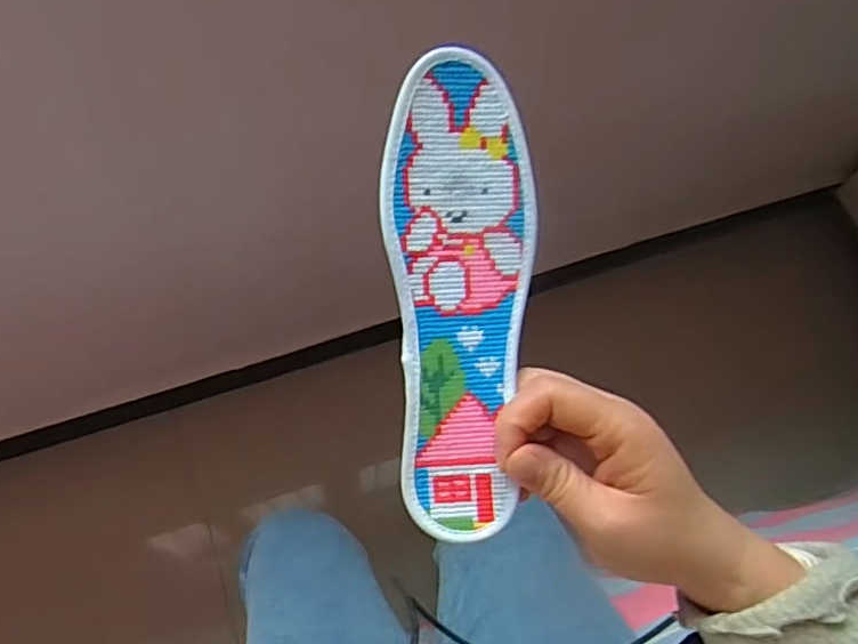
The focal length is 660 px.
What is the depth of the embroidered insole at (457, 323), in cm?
30.8
